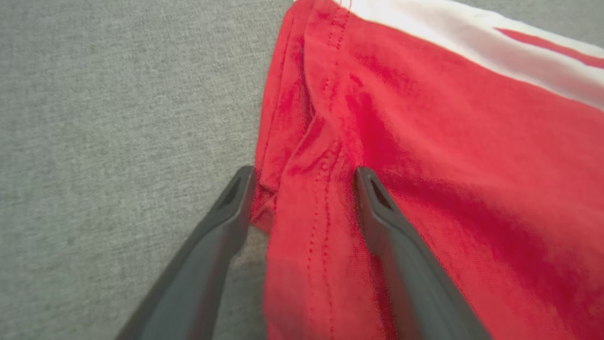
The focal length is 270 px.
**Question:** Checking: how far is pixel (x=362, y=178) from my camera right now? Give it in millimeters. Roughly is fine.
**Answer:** 94 mm.

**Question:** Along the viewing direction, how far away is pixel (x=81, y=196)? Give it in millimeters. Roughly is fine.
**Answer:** 88 mm.

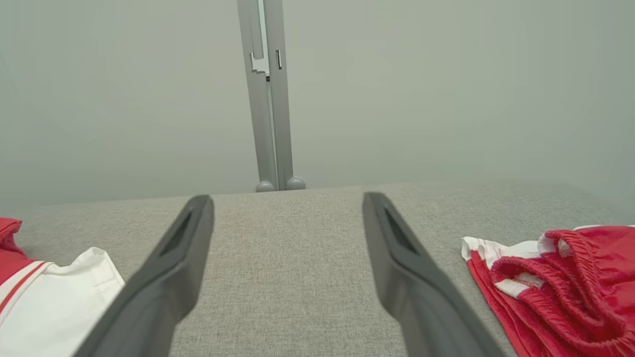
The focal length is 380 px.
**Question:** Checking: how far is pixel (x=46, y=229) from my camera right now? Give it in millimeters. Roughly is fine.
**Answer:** 405 mm.

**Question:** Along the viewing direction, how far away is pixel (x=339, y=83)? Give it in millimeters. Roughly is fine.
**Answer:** 728 mm.

